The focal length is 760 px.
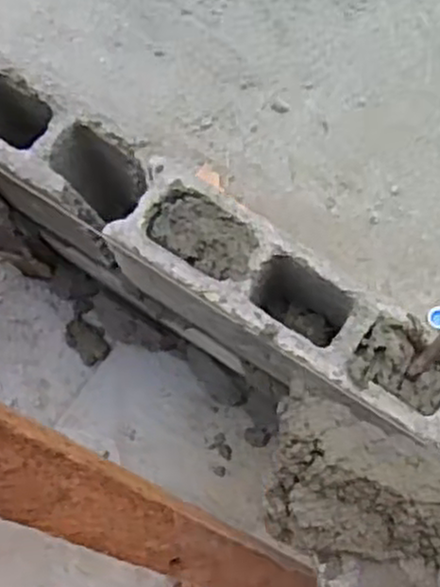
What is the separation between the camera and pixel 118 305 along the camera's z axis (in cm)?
114.0

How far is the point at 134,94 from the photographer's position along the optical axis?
4.231ft

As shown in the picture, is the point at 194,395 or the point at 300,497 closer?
the point at 300,497

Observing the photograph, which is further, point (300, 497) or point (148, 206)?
point (148, 206)

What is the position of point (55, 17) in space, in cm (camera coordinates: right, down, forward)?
(-26.3, -43.8, 131.7)

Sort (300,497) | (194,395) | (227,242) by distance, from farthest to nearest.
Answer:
(194,395), (227,242), (300,497)

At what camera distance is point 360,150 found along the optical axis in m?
1.244

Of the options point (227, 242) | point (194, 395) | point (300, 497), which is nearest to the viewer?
point (300, 497)

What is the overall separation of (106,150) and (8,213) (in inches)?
8.04

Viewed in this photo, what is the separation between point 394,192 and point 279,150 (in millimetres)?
195

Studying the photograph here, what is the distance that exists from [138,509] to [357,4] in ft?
3.405

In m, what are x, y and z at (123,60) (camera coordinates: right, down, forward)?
(-0.154, -0.368, 1.299)

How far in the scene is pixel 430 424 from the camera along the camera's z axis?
2.190 feet

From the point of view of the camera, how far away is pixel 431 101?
1.254 metres

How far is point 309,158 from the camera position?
124.9cm

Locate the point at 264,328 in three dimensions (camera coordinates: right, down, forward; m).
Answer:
(0.042, 0.033, 0.697)

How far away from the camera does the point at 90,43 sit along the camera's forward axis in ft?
4.292

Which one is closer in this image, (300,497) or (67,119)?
(300,497)

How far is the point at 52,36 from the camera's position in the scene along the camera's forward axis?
130.9 centimetres

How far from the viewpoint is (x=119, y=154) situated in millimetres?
790

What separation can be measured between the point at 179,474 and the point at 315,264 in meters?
0.546

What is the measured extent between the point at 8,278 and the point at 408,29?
0.759m

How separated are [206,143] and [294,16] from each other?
257mm
